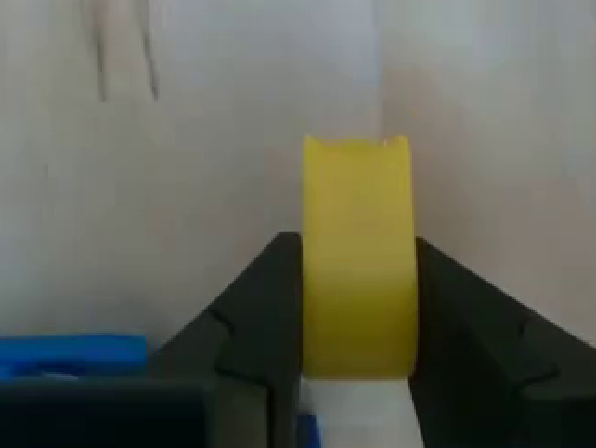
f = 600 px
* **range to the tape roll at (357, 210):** 9.1 cm
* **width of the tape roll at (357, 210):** 1.7 cm
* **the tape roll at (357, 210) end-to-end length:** 3.5 cm
